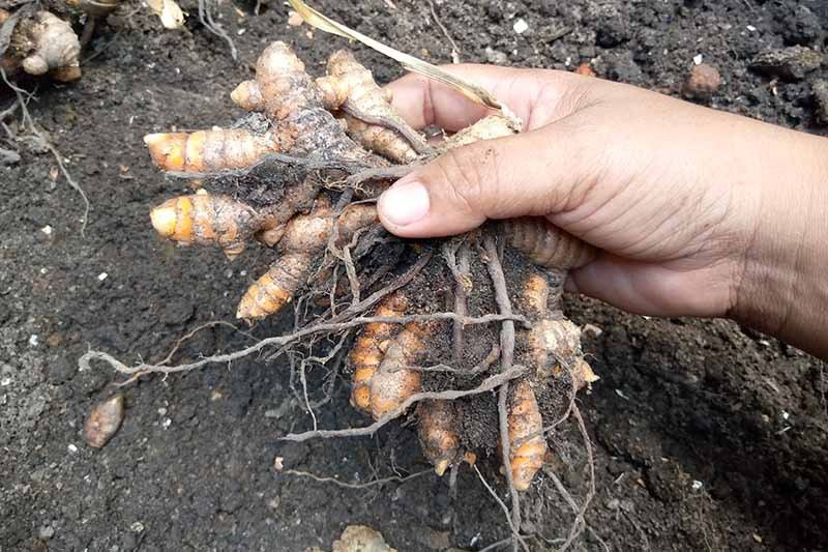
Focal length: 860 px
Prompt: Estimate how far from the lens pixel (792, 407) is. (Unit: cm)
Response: 32.1 cm

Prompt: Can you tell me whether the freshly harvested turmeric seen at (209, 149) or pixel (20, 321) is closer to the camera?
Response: the freshly harvested turmeric seen at (209, 149)

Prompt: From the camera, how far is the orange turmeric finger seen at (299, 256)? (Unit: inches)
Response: 10.8 in

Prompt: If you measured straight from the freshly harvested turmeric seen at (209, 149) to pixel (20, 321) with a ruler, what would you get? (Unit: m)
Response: 0.109 m

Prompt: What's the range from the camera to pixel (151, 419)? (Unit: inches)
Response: 12.2 in

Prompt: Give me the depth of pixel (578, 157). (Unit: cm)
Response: 25.3 cm

